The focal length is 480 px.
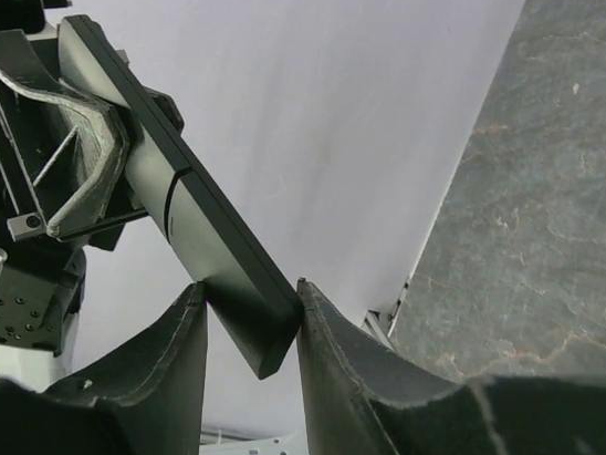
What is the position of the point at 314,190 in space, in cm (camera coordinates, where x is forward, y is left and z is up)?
(71.7, -1.6, 5.4)

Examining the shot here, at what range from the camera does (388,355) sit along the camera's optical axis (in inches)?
3.51

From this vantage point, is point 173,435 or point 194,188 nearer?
point 173,435

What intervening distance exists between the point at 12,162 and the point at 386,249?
0.623 m

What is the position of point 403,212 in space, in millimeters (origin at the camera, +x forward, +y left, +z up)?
(757, -153, 24)

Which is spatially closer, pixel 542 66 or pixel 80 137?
pixel 80 137

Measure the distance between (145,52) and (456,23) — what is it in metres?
0.423

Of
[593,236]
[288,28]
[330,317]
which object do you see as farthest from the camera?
[288,28]

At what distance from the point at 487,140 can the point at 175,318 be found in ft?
1.897

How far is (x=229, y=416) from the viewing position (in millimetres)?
815

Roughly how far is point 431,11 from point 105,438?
2.367 ft

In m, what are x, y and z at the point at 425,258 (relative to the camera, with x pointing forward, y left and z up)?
(0.677, -0.167, -0.043)

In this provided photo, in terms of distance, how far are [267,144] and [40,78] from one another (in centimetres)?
49.0

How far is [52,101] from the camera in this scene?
17.8cm

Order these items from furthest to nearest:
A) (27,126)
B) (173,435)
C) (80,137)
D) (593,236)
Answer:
1. (593,236)
2. (27,126)
3. (80,137)
4. (173,435)

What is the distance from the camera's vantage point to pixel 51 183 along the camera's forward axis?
7.91 inches

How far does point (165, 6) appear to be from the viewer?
23.56 inches

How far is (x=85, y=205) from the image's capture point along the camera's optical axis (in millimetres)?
187

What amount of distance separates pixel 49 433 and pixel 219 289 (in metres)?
0.103

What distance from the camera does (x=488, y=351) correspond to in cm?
51.7

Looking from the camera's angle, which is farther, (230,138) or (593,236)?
(230,138)

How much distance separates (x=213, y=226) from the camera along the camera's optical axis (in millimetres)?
134

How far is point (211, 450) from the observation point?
1.527 ft
